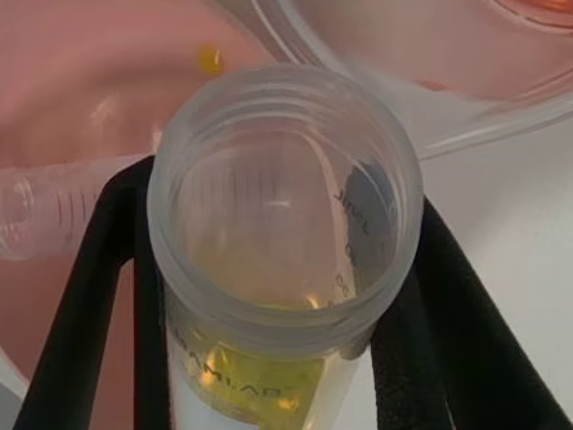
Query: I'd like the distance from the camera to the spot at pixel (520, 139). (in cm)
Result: 24.5 cm.
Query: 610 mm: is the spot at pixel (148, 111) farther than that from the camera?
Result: Nope.
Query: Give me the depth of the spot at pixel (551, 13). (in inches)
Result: 9.0 in.
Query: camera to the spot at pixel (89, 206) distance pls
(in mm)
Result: 268 mm.
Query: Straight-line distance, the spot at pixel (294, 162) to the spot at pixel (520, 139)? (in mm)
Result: 145 mm.
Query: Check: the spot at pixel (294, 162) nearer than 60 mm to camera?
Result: Nope.
